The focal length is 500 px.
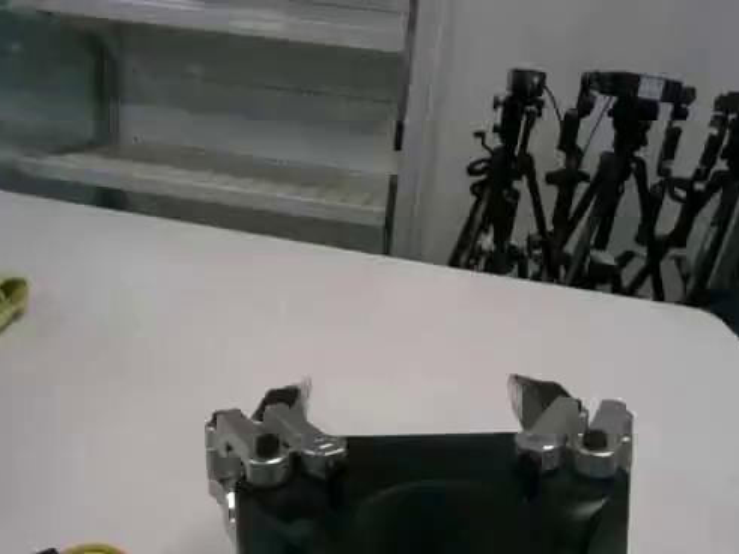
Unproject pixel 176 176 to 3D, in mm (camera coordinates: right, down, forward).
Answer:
(-459, -239, 1230)

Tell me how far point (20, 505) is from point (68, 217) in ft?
1.657

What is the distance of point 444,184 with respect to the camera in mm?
1555

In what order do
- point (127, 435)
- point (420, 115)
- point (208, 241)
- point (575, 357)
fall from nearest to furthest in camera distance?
point (127, 435) < point (575, 357) < point (208, 241) < point (420, 115)

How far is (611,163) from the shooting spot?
1.139 m

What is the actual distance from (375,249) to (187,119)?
2.218 ft

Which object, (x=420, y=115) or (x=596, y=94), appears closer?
(x=596, y=94)

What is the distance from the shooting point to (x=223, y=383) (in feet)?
1.177

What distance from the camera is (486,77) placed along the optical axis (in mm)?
1462

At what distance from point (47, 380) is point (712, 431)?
473 millimetres

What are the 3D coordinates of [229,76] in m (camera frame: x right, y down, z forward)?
(-0.396, -0.571, 1.455)

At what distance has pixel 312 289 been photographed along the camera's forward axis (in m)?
0.529

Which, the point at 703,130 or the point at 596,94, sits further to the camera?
the point at 703,130

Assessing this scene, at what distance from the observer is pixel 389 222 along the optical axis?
1018mm

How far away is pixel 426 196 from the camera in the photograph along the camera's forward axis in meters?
1.571

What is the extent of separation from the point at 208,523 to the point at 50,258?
16.29 inches

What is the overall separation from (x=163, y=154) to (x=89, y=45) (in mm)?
366

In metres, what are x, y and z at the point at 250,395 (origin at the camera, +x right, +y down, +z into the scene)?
(-0.082, 0.082, 0.349)

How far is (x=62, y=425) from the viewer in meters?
0.306

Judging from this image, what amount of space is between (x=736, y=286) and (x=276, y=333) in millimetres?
1079

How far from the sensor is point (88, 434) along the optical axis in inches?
11.83

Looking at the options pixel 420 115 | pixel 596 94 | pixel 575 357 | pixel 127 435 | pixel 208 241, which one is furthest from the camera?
pixel 420 115

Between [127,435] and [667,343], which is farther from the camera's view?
[667,343]
